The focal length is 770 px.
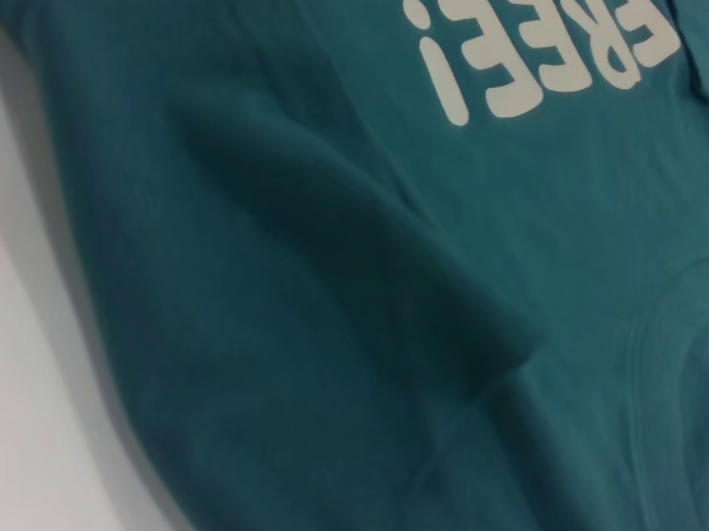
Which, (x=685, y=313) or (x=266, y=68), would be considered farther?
(x=685, y=313)

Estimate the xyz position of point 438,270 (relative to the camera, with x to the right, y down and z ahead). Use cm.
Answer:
(2.2, 0.1, 20.7)

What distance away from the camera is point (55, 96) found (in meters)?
0.184

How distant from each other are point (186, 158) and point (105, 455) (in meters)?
0.075

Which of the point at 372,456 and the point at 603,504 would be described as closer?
the point at 372,456

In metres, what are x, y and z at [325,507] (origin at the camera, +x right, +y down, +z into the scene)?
(-0.007, 0.060, 0.192)

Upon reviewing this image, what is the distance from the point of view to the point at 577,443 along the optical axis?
9.90 inches

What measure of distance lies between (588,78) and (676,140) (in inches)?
2.22

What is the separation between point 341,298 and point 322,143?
47mm

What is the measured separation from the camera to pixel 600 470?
254mm

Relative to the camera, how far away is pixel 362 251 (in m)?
0.207

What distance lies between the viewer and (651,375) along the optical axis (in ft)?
0.943

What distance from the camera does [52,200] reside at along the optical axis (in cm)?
19.0

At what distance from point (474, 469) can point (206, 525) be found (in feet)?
0.264

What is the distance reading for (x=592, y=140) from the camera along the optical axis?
0.321 metres

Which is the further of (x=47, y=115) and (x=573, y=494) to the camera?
(x=573, y=494)

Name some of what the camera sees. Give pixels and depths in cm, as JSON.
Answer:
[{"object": "folded sleeve", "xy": [341, 262], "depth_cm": 20.7}]

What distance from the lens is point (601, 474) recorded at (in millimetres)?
255
